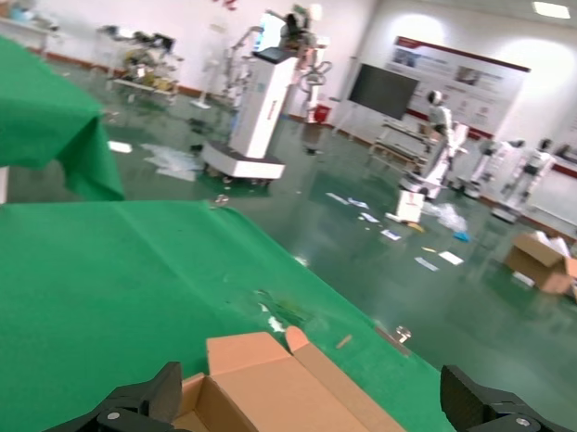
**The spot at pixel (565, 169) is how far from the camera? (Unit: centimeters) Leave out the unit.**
531.7

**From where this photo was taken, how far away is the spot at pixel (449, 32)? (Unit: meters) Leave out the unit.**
6.146

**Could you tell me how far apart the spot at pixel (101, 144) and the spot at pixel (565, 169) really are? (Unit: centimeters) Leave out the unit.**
625.4

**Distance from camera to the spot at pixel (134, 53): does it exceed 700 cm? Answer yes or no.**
no

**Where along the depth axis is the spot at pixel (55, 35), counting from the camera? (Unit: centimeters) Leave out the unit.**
459.7

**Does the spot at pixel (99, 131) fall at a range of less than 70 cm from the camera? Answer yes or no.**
no

